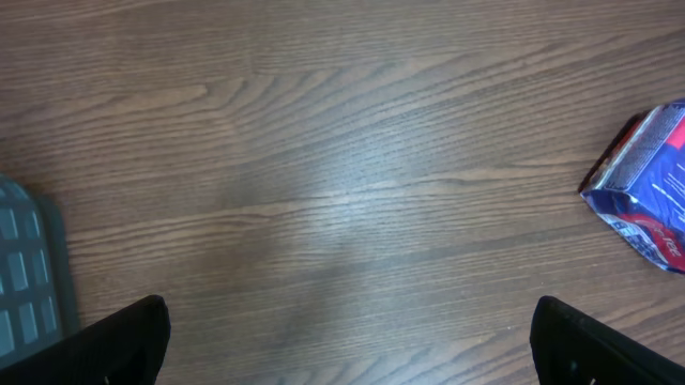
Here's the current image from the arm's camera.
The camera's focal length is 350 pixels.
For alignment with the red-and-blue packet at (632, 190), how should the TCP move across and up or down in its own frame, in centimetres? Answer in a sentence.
In the tool frame, pointing the fingers straight at the red-and-blue packet at (632, 190) calls for a shift of 25.4 centimetres to the right and 6.0 centimetres down.
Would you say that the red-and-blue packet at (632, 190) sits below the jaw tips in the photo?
No.
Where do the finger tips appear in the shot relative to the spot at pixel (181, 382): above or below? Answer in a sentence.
The finger tips appear above the spot at pixel (181, 382) in the shot.
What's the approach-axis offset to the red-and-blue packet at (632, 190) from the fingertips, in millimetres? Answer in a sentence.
Ignoring sideways offset, the red-and-blue packet at (632, 190) is ahead of the fingertips along the tool axis by 205 millimetres.
